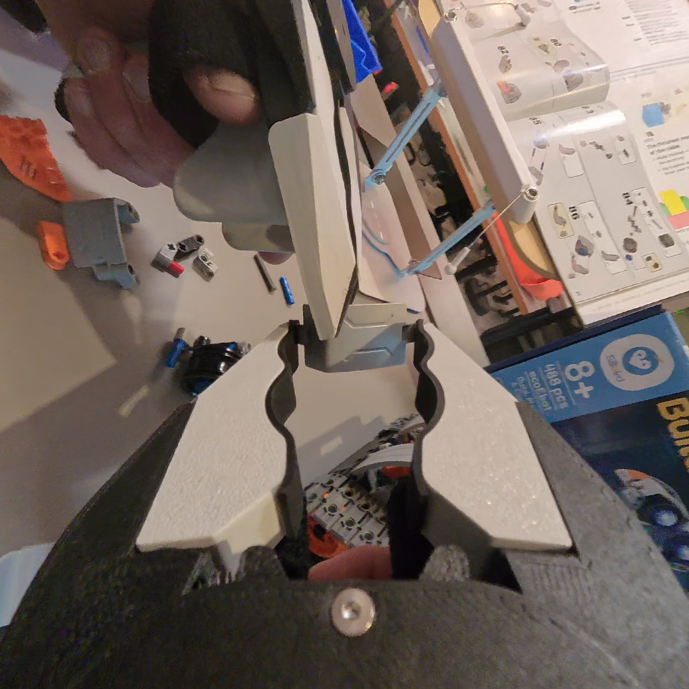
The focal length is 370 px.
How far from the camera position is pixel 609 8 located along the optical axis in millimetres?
393

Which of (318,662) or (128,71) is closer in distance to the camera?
(318,662)

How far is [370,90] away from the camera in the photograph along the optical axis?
2.310 ft

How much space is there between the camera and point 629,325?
0.920ft

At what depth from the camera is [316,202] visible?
0.363 ft

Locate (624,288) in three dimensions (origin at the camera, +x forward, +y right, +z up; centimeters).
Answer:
(30.9, 24.1, 4.7)

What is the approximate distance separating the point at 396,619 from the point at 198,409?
0.06 m

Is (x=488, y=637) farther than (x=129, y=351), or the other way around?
(x=129, y=351)

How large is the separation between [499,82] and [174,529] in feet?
1.40

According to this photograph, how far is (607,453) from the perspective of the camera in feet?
0.95

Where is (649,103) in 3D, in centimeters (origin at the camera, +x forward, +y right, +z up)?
(36.5, 30.4, 23.8)

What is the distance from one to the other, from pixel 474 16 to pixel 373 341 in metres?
0.42

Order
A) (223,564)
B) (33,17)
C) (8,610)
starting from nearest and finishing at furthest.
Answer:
(223,564)
(8,610)
(33,17)

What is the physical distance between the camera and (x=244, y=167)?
0.12 m

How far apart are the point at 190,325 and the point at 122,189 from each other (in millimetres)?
92

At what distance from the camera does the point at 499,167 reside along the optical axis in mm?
326

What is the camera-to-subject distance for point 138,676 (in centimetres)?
4.3

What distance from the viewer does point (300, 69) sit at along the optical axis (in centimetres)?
10.2

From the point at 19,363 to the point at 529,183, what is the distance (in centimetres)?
36.0

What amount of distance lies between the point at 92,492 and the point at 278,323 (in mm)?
159

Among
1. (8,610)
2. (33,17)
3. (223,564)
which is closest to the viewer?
(223,564)

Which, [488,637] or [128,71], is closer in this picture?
[488,637]

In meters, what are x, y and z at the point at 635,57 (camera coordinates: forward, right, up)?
(0.378, 0.299, 0.292)
